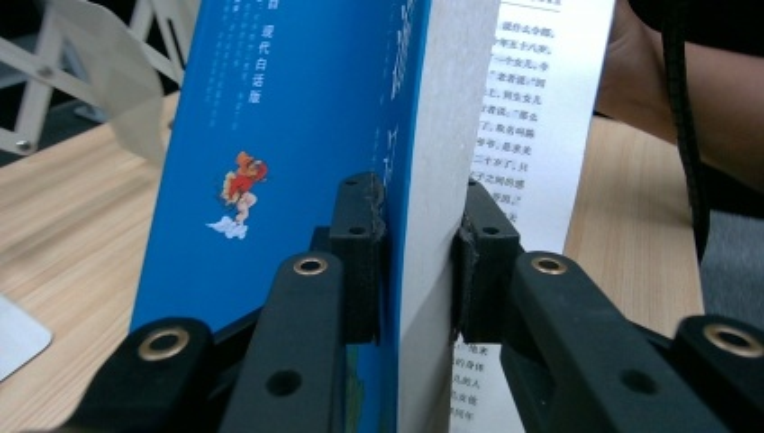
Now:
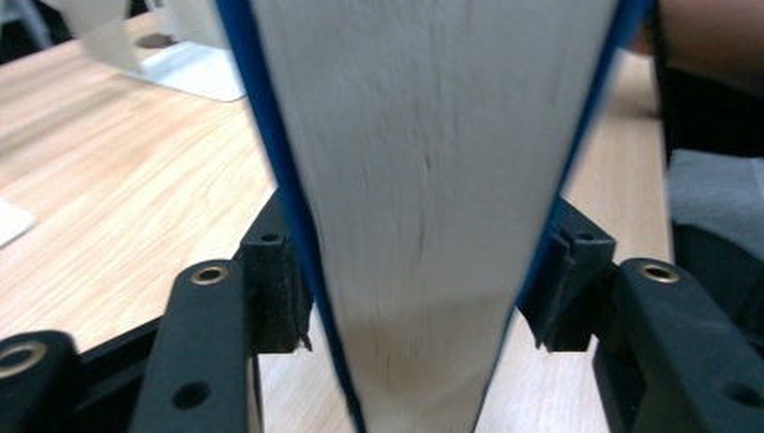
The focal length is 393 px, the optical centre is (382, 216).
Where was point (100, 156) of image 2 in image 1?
[124, 257]
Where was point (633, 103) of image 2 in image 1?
[664, 204]
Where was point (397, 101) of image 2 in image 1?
out of view
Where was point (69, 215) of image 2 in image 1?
[89, 329]
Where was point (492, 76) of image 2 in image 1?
out of view
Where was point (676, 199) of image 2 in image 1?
[706, 260]
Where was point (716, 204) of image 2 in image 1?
[749, 268]
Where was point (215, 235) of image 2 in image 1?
hidden
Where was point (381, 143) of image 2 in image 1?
out of view
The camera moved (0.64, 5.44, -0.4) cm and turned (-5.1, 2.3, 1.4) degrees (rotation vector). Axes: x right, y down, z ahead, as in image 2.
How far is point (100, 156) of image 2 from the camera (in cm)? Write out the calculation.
In image 1: (124, 257)
Lens distortion: small
Without the rotation = (124, 257) rotated by (5.1, -2.3, -1.4) degrees = (103, 229)
Disparity in y = 229 − 156 = 73 px
Pixels from centre = 229 − 216 = 13 px
Depth = (focal length × move down − pixels from centre × move ahead) ÷ disparity = (393 × 5.44 − 13 × (-0.4)) ÷ 73 = (2137.92 − (-5.2)) ÷ 73 = 2143.12 ÷ 73 = 29.4 cm
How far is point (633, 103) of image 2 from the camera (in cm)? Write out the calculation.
In image 1: (664, 204)
Lens distortion: small
Without the rotation = (664, 204) rotated by (5.1, -2.3, -1.4) degrees = (642, 163)
Disparity in y = 163 − 103 = 60 px
Pixels from centre = 163 − 216 = -53 px
Depth = (focal length × move down − pixels from centre × move ahead) ÷ disparity = (393 × 5.44 − (-53) × (-0.4)) ÷ 60 = (2137.92 − 21.2) ÷ 60 = 2116.72 ÷ 60 = 35.3 cm
